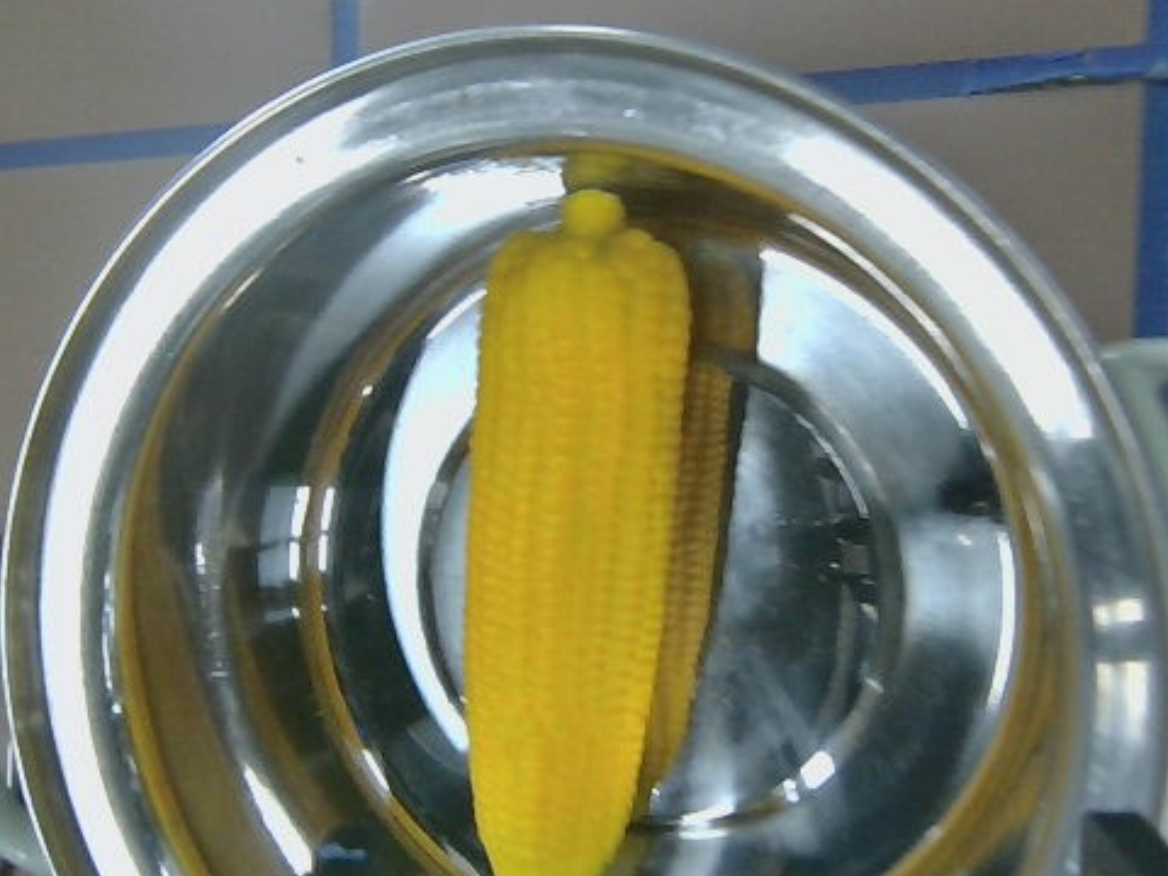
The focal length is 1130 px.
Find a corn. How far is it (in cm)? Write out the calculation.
Pixel: (582, 349)
Edge pixels: (467, 571), (669, 588)
Apparent span = sqrt((669 - 467)^2 + (588 - 571)^2) = 203 px
Actual span ≈ 4.8 cm
Distance from the camera = focal length * actual span / apparent span = 1130 * 4.8 / 203 = 26.7 cm
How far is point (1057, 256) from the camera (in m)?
0.304
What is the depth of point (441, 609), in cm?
31.2
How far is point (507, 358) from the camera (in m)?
0.256
